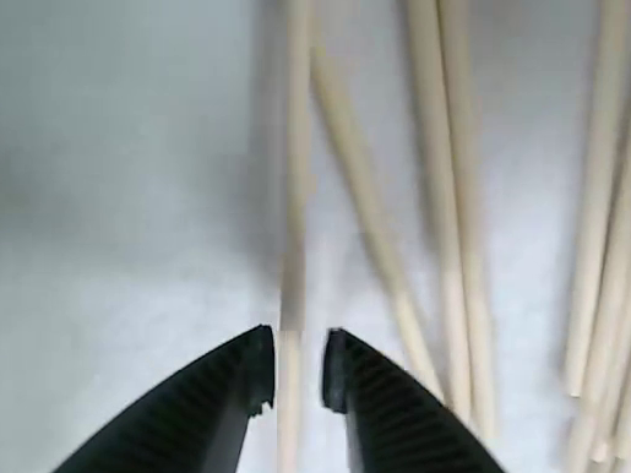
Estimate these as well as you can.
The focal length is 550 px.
The 3D distance between the spot at pixel x=389, y=49 and the spot at pixel x=322, y=314 comes to 3 in.
The spot at pixel x=322, y=314 appears at a camera distance of 6 in.
In the real scene, the spot at pixel x=94, y=20 and the spot at pixel x=27, y=463 are separated by 5 in, point to point.
Looking through the camera, the spot at pixel x=610, y=200 is about 6 in away.
The photo places the spot at pixel x=389, y=49 at a depth of 5 in.
In this image, the depth of the spot at pixel x=94, y=20 is roughly 5 in.
By my estimate, the spot at pixel x=26, y=250 is 5 in from the camera.
The camera is separated from the spot at pixel x=485, y=192 by 5 in.
